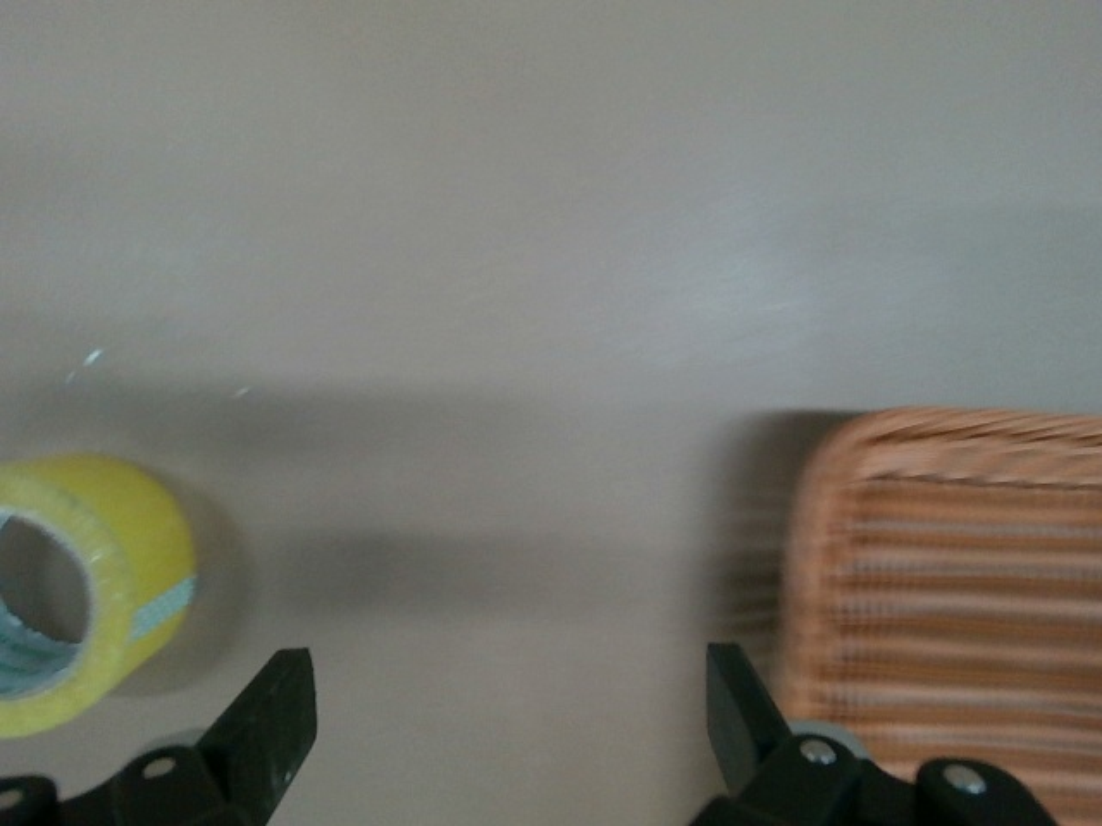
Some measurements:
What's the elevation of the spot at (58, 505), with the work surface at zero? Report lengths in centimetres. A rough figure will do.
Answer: 4 cm.
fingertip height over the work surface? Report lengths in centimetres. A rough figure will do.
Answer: 14 cm.
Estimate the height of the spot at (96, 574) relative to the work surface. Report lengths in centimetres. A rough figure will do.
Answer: 4 cm.
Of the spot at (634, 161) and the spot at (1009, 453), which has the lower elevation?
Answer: The spot at (634, 161).
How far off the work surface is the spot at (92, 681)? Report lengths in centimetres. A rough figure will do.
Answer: 4 cm.
